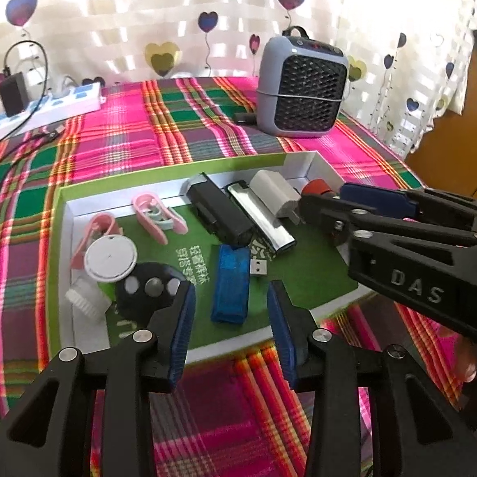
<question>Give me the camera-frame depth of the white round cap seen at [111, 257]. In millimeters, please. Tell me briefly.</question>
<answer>Approximately 137 millimeters.</answer>
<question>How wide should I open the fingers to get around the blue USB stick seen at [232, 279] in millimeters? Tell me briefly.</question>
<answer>It's about 21 millimeters across.</answer>
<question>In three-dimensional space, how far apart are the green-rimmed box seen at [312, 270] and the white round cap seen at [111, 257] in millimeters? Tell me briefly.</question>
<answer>roughly 143 millimeters</answer>
